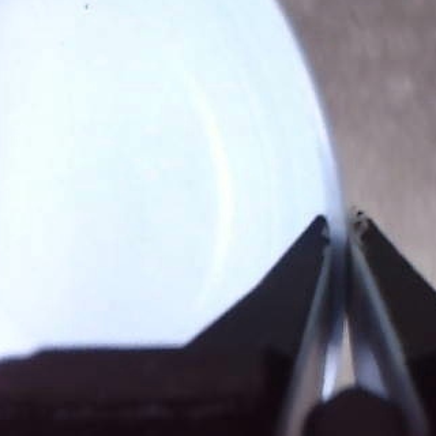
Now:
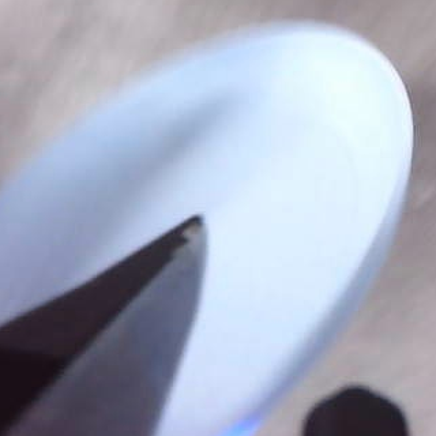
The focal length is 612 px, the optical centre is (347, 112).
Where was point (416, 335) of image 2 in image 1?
[404, 245]
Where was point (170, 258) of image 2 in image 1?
on the gripper
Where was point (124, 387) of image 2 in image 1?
on the gripper
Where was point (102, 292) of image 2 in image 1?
on the gripper
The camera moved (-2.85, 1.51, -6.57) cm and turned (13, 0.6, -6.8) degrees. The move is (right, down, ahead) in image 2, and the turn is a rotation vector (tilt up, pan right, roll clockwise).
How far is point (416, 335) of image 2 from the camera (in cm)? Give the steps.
In image 1: (404, 245)
Lens distortion: small
Without the rotation = (404, 245) rotated by (-13, -0.6, 6.8) degrees = (376, 406)
Parallax in y = 406 - 335 = 71 px
Pixels from centre = 406 - 112 = 294 px
Depth = (focal length × move down - pixels from centre × move ahead) / parallax = (612 × 1.51 - 294 × (-6.57)) / 71 = (924.12 - (-1931.58)) / 71 = 2855.7 / 71 = 40.2 cm
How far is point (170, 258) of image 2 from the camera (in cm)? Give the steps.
In image 1: it moves with the camera, so can't triangulate
Estimated depth ≈ 10.5 cm
